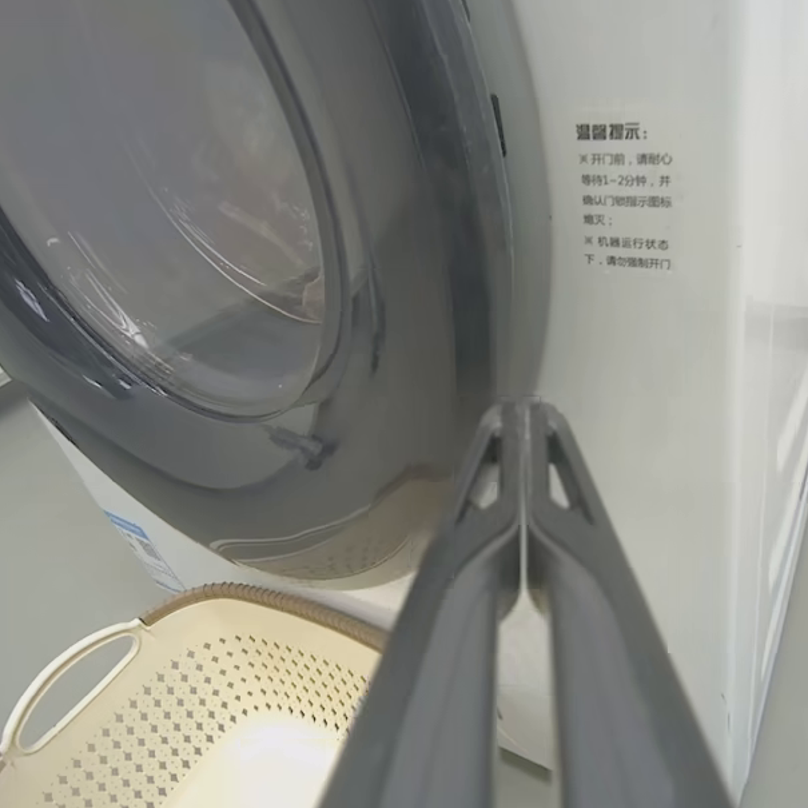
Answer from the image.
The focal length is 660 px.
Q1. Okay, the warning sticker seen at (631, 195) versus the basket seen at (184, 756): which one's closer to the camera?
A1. warning sticker

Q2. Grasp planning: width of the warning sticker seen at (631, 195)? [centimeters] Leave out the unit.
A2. 3.4

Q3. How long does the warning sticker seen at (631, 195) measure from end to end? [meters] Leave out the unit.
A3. 0.048

